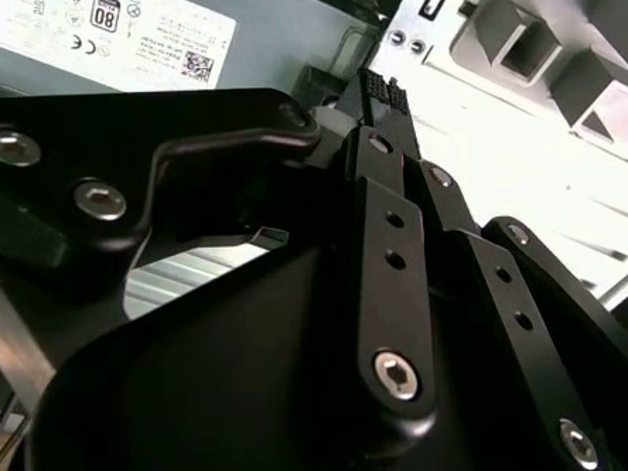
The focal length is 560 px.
Input: Please give distance of the black housing near (306,466) from the spot at (410,34). No need to be exact. Use a full sentence.
Output: The estimated distance from the spot at (410,34) to the black housing near (306,466) is 144 millimeters.
Input: is the camera less than 100 millimeters away from the black housing near (306,466)
Output: yes
Input: Nearer to camera: the spot at (64,374), or the spot at (112,36)? Use a full sentence.
Output: Between the spot at (64,374) and the spot at (112,36), the one more in the foreground is the spot at (64,374).
